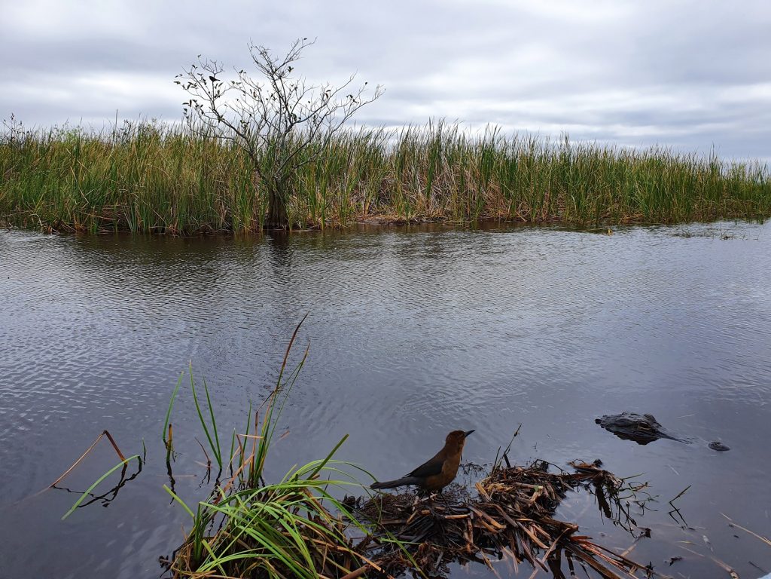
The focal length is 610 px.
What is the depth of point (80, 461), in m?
2.258
